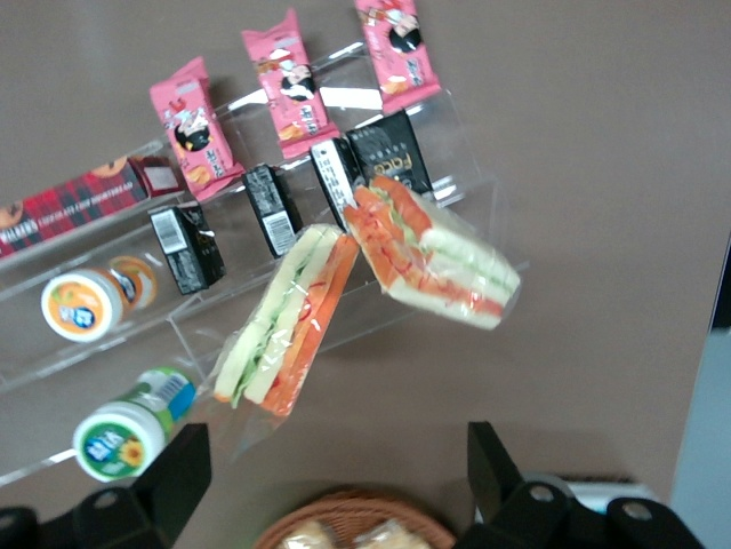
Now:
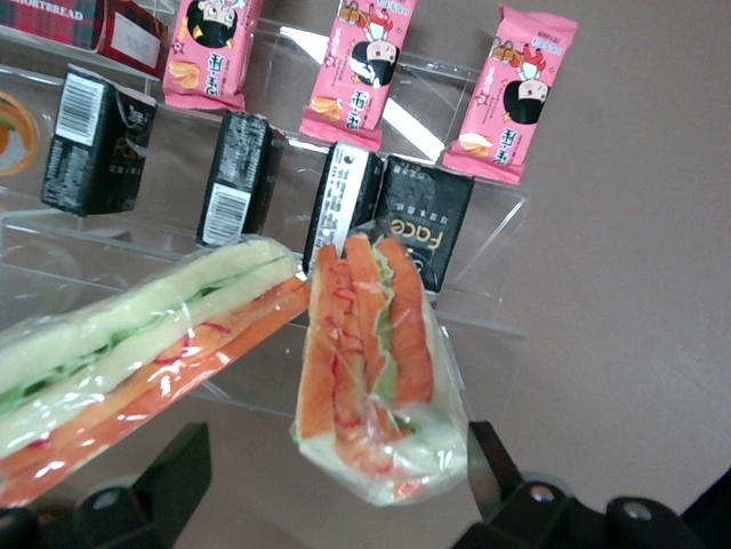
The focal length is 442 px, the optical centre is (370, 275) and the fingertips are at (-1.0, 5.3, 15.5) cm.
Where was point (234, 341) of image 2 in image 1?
[331, 286]
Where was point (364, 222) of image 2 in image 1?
[356, 178]
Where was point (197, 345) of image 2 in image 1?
[314, 299]
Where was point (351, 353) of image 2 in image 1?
[388, 241]
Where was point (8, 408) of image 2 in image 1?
[252, 372]
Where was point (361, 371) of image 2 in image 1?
[397, 243]
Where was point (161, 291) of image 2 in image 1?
[279, 283]
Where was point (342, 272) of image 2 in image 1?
[362, 213]
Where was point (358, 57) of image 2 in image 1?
[287, 88]
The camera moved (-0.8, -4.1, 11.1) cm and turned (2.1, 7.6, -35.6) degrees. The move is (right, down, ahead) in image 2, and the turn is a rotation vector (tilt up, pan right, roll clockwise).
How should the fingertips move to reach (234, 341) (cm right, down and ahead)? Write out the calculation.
In image 1: (331, 286)
Lens distortion: small
Without the rotation = (331, 286) rotated by (-2.1, -7.6, 35.6) degrees = (271, 258)
Parallax in y = 258 - 341 = -83 px
Pixels from centre = 258 - 275 = -17 px
Depth = (focal length * move down - pixels from centre * move ahead) / parallax = (442 * (-4.1) - (-17) * 11.1) / (-83) = (-1812.2 - (-188.7)) / (-83) = -1623.5 / (-83) = 19.6 cm
Right of the camera = (x - centre x) * depth / focal length = (234 - 370) * 19.6 / 442 = -6.0 cm
Down from the camera = (y - centre y) * depth / focal length = (341 - 275) * 19.6 / 442 = 2.9 cm
Offset = (right, down, depth) - fingertips = (-6.0, 2.9, 19.6) - (-1.0, 5.3, 15.5) = (-5.0, -2.4, 4.1) cm
Between the fingers? no
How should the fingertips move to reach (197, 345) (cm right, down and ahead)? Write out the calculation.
In image 1: (314, 299)
Lens distortion: small
Without the rotation = (314, 299) rotated by (-2.1, -7.6, 35.6) degrees = (248, 259)
Parallax in y = 259 - 345 = -86 px
Pixels from centre = 259 - 275 = -16 px
Depth = (focal length * move down - pixels from centre * move ahead) / parallax = (442 * (-4.1) - (-16) * 11.1) / (-86) = (-1812.2 - (-177.6)) / (-86) = -1634.6 / (-86) = 19.0 cm
Right of the camera = (x - centre x) * depth / focal length = (197 - 370) * 19.0 / 442 = -7.4 cm
Down from the camera = (y - centre y) * depth / focal length = (345 - 275) * 19.0 / 442 = 3.0 cm
Offset = (right, down, depth) - fingertips = (-7.4, 3.0, 19.0) - (-1.0, 5.3, 15.5) = (-6.4, -2.3, 3.5) cm
Between the fingers? no
